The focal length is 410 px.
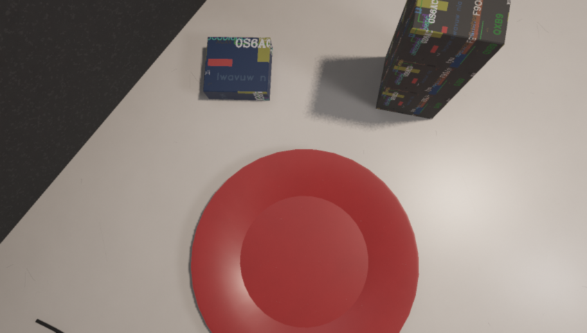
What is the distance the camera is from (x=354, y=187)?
495 mm

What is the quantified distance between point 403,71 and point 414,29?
0.079 meters

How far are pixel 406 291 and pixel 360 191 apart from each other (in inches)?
4.91

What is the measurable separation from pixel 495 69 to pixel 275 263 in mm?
366

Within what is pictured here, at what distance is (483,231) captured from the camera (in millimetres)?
489

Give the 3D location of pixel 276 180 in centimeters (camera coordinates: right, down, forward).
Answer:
(-2.1, 1.6, 50.3)

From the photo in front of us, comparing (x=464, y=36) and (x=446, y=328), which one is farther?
(x=446, y=328)

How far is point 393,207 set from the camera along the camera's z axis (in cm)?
48.5

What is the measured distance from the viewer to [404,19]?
389mm

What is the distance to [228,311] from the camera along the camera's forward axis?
1.573 feet

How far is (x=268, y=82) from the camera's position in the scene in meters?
0.509

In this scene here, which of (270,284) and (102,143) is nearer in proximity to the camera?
(270,284)

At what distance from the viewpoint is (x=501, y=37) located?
1.035ft

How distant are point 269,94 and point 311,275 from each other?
0.752 feet

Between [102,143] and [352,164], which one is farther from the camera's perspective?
[102,143]

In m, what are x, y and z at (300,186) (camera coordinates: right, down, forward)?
(0.009, 0.024, 0.503)

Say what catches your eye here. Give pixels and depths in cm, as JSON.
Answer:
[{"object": "plate", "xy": [304, 250], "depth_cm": 49.3}, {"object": "box", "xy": [439, 52], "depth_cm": 34.8}]

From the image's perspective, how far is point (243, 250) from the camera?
1.632 ft
